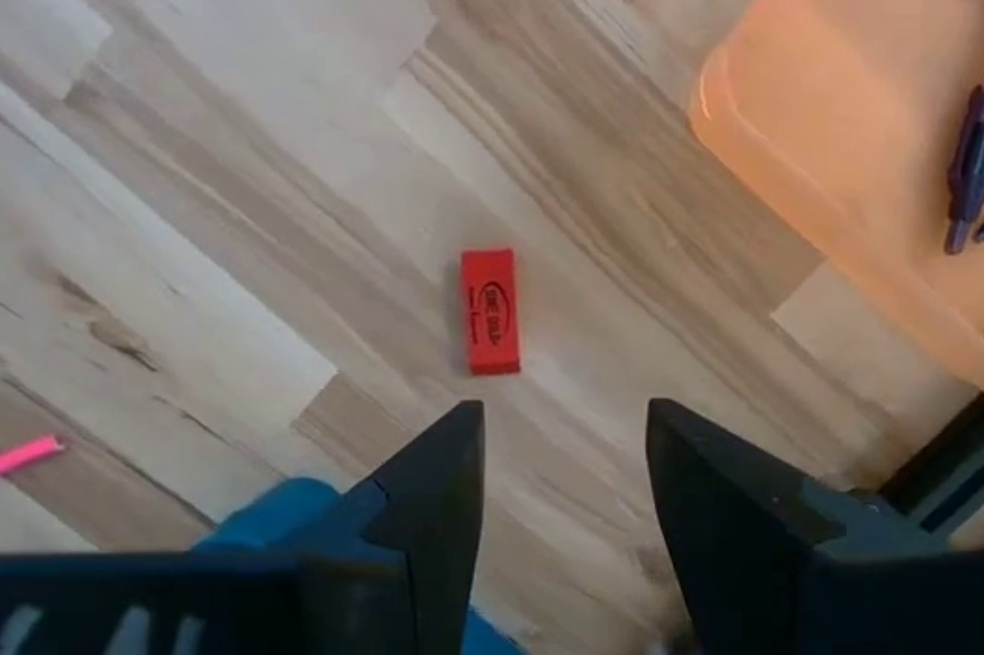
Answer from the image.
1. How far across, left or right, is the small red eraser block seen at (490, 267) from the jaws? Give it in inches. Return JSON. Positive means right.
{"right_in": -0.8}
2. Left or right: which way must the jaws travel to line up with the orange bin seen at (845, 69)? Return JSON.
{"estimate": "right"}
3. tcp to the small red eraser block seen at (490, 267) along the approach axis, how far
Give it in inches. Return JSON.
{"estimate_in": 5.0}
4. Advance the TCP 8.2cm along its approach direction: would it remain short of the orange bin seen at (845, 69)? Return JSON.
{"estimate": true}
